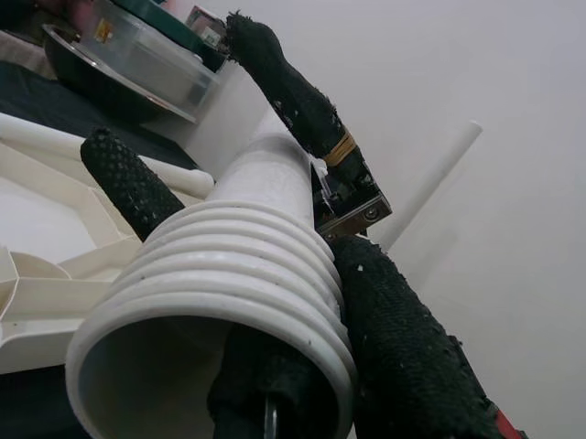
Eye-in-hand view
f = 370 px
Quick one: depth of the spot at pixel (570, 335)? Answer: 58.7 cm
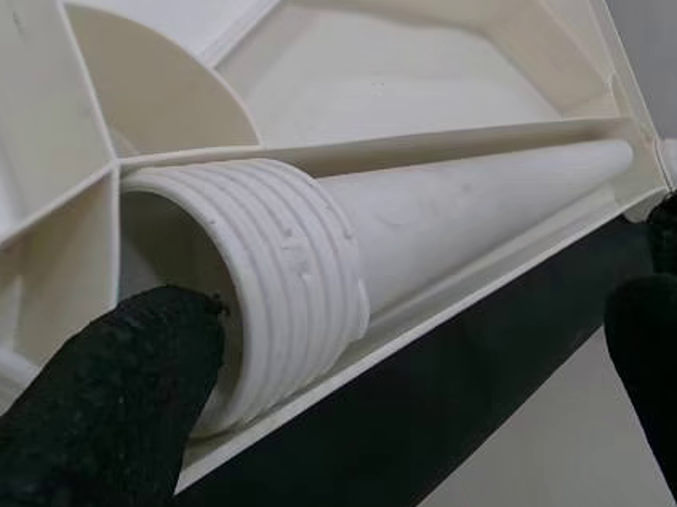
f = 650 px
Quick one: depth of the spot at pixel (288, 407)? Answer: 11.1 cm
